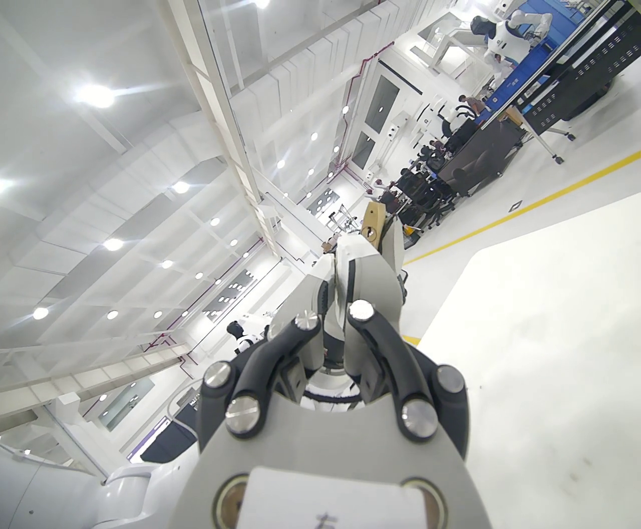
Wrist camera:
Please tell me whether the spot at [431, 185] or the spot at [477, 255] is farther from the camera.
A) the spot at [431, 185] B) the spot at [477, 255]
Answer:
A
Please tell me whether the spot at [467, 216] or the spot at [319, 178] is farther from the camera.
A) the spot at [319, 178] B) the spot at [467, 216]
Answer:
A
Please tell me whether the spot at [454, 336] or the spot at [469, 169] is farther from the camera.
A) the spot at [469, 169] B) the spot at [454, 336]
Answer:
A
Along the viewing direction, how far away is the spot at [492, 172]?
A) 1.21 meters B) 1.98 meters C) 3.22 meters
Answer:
C
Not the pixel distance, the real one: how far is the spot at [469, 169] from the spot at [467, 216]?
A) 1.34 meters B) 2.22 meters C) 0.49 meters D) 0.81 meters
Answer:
D
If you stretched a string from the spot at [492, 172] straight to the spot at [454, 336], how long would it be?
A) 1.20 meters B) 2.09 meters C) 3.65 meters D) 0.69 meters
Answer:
C
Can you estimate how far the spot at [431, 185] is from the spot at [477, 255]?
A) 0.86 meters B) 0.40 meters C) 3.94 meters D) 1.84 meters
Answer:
C
